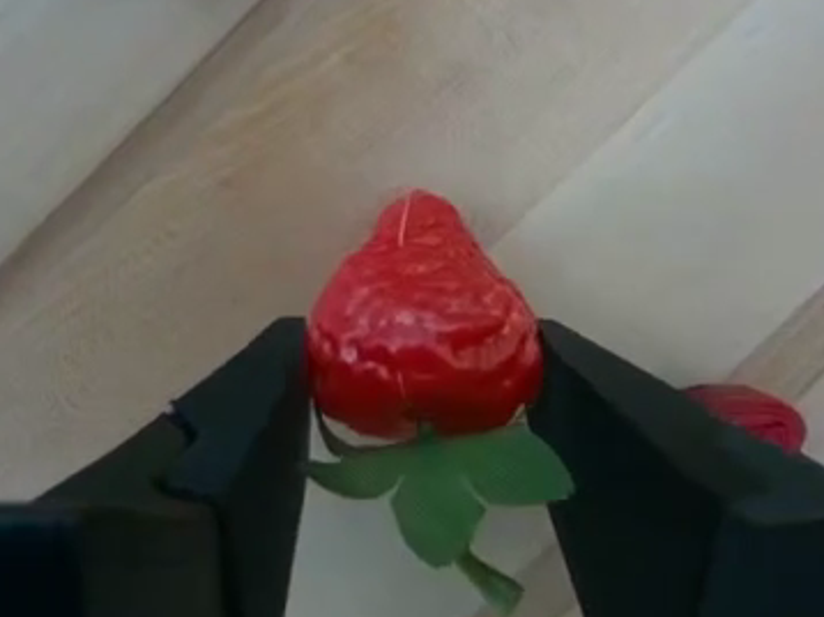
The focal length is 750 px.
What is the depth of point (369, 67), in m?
0.115
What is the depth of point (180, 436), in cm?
7.0
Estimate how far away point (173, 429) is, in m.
0.071
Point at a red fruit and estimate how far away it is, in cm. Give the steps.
Pixel: (424, 341)
Opposite edges: (321, 411), (500, 274)
Size in pixels = sqrt((500 - 321)^2 + (411 - 274)^2) = 225 px
True size ≈ 2.9 cm
Depth = focal length * true size / size in pixels = 750 * 2.9 / 225 = 9.7 cm
